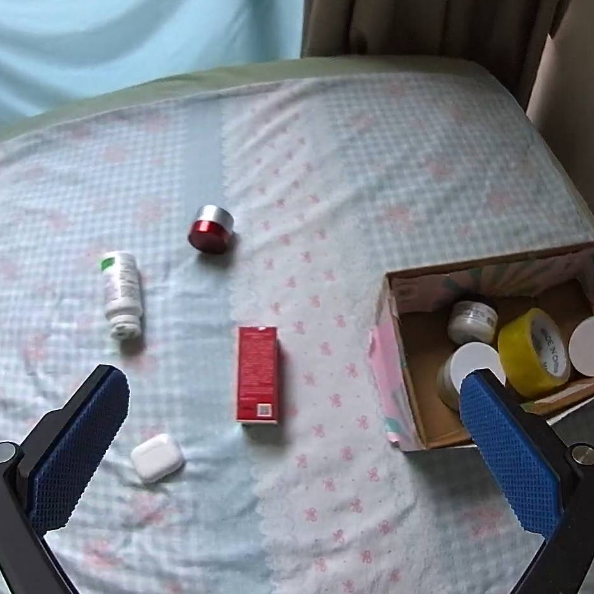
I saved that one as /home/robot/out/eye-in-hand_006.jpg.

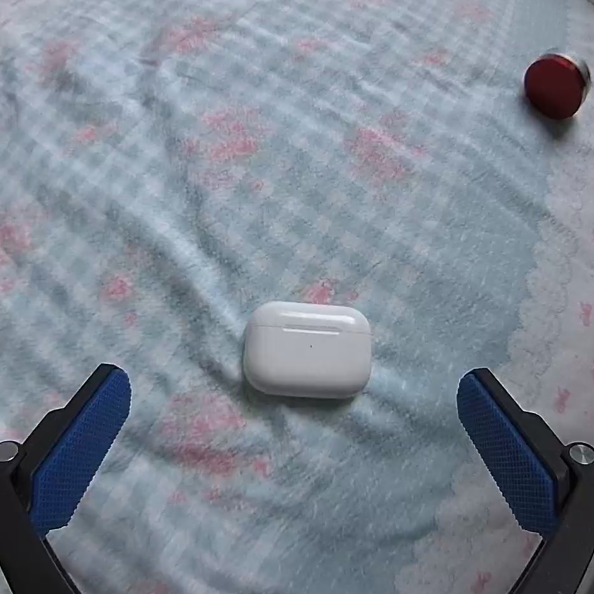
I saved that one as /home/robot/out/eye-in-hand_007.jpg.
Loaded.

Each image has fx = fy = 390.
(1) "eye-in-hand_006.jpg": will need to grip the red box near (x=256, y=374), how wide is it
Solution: Around 1.9 in, I'd say.
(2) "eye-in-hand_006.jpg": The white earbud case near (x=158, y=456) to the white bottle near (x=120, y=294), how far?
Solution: They're about 8.1 in apart.
